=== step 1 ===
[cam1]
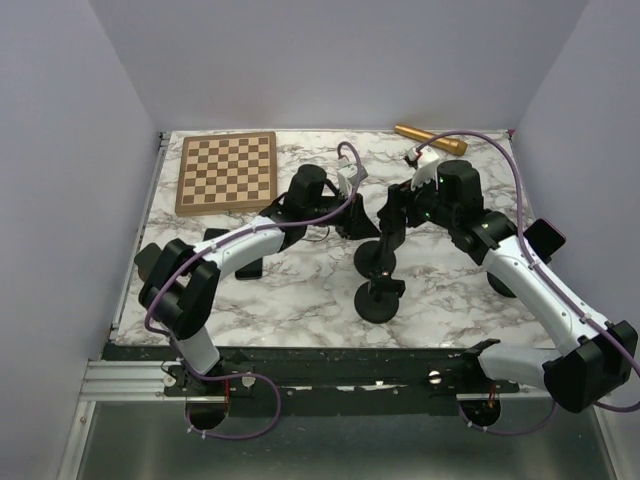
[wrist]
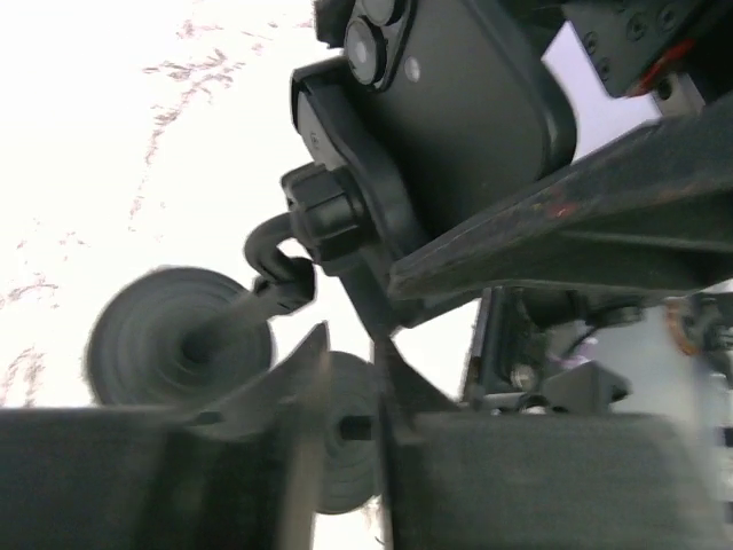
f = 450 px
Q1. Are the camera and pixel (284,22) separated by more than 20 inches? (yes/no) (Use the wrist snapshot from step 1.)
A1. no

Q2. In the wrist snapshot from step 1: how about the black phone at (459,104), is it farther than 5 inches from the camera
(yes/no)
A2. no

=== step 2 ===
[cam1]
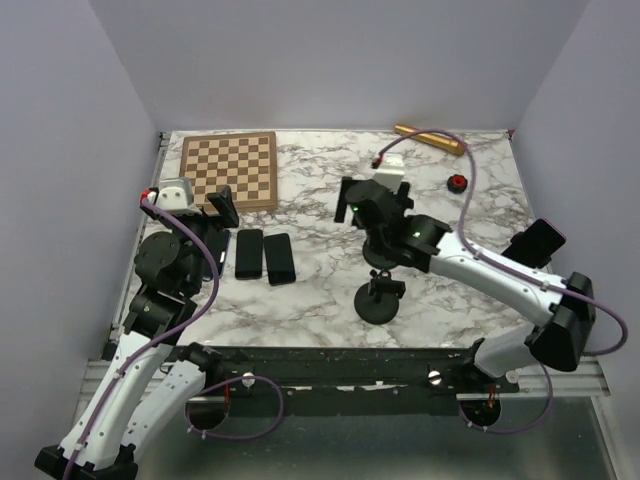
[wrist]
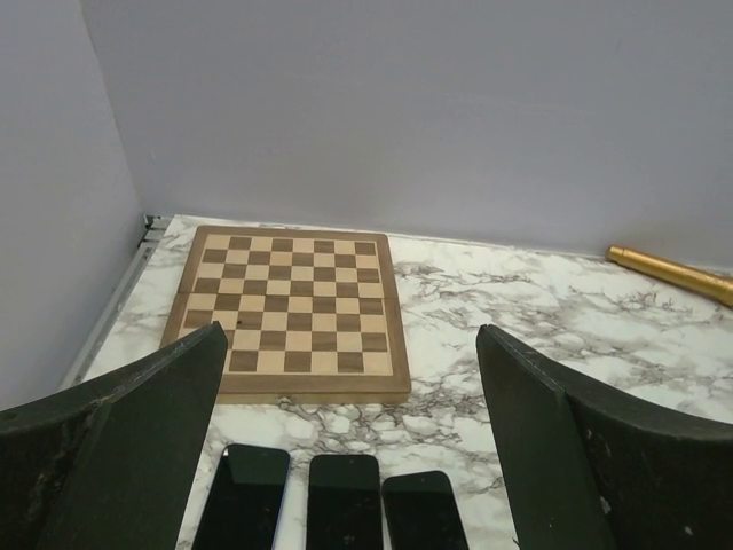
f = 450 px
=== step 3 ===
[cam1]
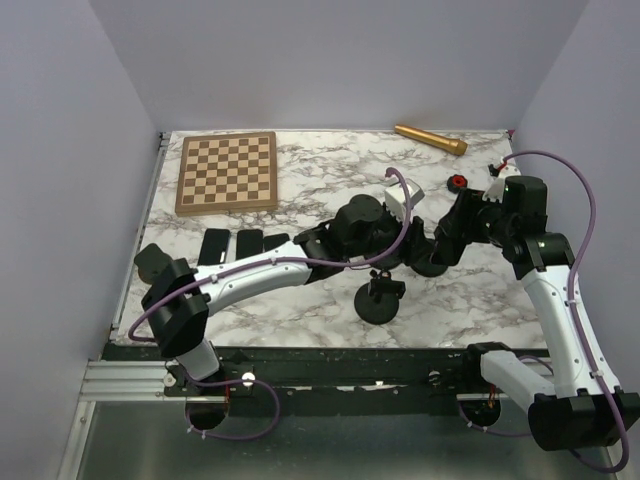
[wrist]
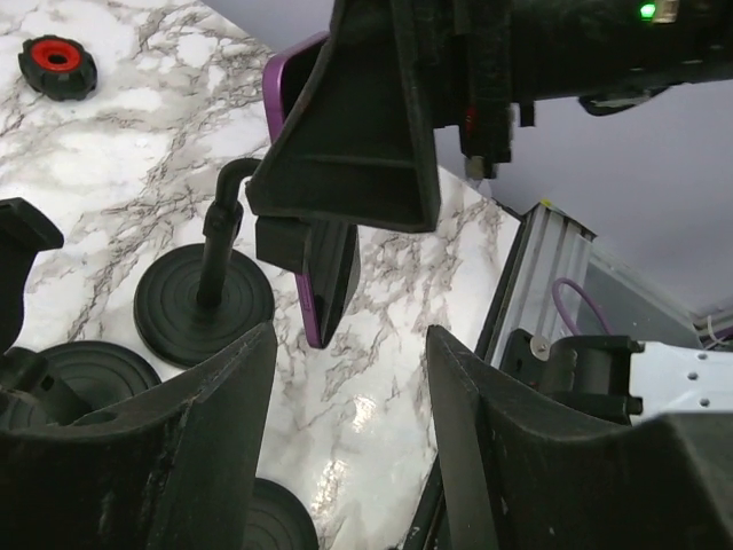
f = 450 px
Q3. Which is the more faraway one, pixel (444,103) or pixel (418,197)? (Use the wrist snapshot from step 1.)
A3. pixel (418,197)

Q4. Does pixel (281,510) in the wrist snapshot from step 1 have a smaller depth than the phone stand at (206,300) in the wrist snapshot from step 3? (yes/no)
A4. yes

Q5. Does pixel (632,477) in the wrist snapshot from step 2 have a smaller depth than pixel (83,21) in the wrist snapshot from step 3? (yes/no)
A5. yes

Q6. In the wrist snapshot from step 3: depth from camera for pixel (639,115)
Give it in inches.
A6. 18.6 inches

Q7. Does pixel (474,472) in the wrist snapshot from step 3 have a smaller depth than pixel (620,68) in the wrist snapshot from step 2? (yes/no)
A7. yes

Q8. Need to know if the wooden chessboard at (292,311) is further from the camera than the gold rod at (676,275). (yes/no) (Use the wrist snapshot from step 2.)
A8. no

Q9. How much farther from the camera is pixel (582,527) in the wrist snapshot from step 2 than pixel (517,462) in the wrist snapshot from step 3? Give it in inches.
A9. 0.8 inches

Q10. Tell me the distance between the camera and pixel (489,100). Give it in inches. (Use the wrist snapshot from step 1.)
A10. 3.4 inches

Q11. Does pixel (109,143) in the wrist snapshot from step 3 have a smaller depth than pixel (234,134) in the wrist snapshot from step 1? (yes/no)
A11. no

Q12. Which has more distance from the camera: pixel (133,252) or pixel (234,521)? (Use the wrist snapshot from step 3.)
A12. pixel (133,252)

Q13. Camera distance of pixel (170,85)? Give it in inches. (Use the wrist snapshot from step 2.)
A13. 23.4 inches

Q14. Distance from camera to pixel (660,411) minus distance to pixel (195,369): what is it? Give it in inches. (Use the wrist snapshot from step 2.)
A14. -1.8 inches

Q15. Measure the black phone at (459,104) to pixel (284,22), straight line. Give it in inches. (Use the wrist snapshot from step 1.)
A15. 15.8 inches

